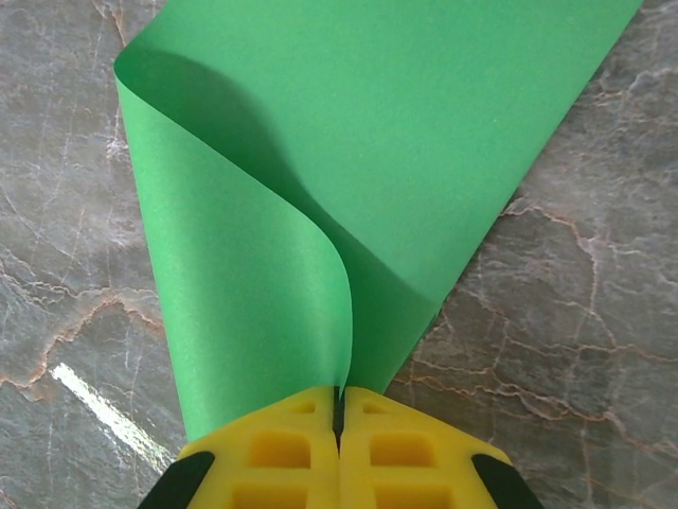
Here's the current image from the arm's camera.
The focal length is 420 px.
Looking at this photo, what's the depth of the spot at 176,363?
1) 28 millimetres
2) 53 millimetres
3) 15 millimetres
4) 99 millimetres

4)

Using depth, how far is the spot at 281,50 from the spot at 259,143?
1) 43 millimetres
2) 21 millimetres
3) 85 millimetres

2)

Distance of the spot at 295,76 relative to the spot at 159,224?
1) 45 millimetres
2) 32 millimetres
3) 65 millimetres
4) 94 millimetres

1)

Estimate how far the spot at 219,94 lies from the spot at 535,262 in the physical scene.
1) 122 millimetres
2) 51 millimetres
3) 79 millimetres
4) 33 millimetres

3)

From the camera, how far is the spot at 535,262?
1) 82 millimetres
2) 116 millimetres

1)

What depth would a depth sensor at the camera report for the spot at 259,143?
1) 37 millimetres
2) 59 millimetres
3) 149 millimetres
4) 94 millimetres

4)

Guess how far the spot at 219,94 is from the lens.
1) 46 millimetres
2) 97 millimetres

2)

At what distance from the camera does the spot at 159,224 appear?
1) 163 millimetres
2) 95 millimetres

2)

